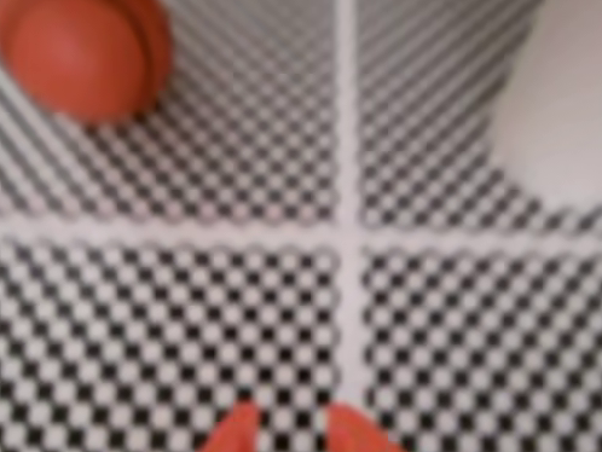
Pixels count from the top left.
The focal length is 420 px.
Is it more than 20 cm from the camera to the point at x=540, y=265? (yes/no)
No.
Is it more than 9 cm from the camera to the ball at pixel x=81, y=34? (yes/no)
Yes.
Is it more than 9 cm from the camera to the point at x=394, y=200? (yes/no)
Yes.
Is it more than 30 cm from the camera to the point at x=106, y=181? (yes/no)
No.
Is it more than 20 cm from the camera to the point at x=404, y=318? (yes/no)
No.
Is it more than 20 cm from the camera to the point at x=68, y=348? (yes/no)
No.
